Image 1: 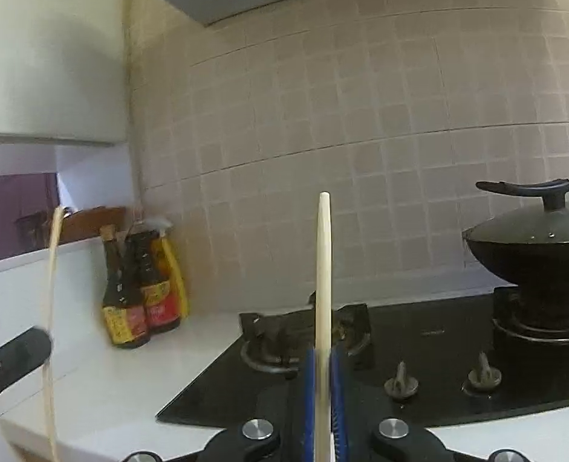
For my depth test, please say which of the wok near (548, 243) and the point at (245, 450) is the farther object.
the wok near (548, 243)
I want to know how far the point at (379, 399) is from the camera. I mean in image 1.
8.8 centimeters
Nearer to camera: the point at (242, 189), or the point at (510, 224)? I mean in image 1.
the point at (510, 224)
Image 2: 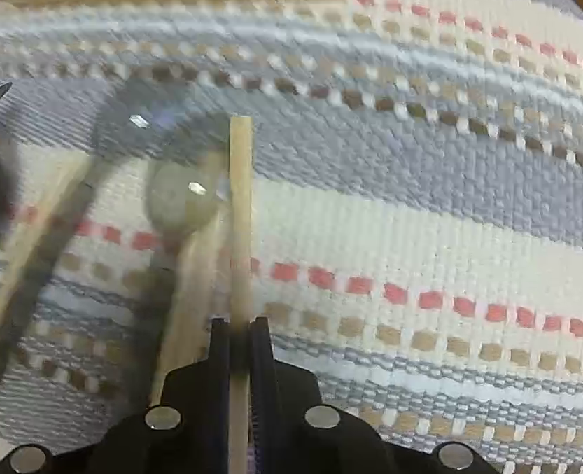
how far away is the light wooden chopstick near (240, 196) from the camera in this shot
15.2 centimeters
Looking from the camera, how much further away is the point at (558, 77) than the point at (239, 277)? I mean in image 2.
2.3 centimeters
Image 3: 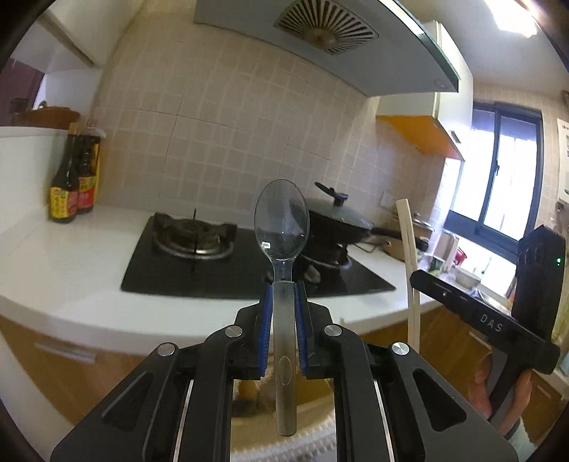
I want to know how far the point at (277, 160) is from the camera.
85.5 centimeters
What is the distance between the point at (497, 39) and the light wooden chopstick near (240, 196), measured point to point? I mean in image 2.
14.3 centimeters
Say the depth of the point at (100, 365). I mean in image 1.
67.0 centimeters
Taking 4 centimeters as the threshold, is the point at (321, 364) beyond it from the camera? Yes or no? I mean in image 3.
yes
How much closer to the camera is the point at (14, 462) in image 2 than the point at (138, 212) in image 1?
92.1 centimeters
